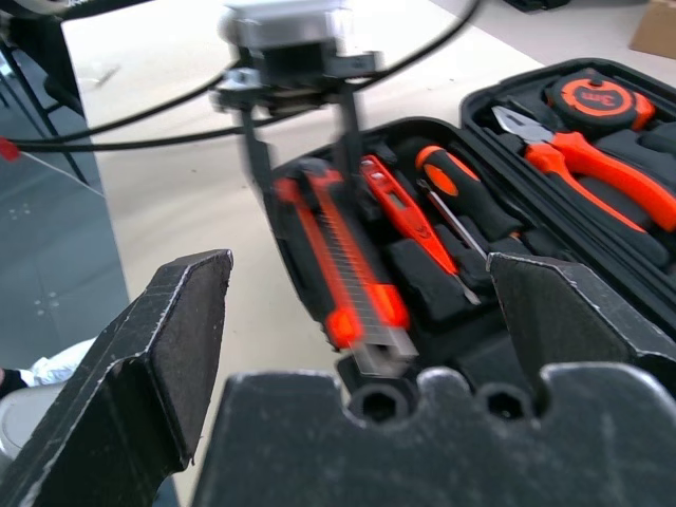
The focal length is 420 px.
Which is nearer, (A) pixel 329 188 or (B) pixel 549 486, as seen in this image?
(B) pixel 549 486

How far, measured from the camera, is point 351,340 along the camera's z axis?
0.554 ft

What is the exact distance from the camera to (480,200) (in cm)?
24.2

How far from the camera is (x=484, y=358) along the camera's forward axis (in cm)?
18.8

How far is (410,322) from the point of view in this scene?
21.6 centimetres

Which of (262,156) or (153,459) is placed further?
(262,156)

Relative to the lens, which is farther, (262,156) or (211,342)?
(262,156)

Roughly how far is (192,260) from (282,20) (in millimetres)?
127

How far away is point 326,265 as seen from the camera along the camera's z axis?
196mm

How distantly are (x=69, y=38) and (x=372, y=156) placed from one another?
44.7cm

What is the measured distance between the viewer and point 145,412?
0.198 feet

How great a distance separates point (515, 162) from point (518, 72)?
0.168m

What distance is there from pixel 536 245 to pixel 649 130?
14.3 cm

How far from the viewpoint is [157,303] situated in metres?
0.067

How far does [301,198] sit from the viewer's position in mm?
228

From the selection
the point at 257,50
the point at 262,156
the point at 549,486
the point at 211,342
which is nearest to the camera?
the point at 549,486

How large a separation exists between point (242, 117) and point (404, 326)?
0.414ft

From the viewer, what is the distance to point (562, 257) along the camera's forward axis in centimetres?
21.6

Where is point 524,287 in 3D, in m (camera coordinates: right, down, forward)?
(0.039, 0.007, 0.087)

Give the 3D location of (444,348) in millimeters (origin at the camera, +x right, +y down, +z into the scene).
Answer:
(53, 47, 205)

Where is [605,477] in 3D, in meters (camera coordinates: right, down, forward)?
(0.026, 0.022, 0.040)

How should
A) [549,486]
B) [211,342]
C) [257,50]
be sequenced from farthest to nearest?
[257,50], [211,342], [549,486]

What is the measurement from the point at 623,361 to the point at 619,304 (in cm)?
1.1
